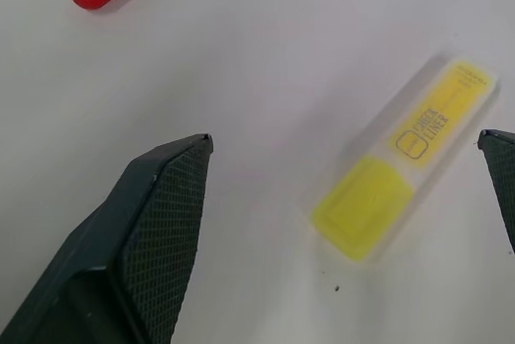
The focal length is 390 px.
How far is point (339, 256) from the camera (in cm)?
14.4
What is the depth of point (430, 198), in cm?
15.7
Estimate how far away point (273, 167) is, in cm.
16.1
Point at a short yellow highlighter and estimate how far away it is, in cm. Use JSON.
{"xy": [366, 203], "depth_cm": 15.0}
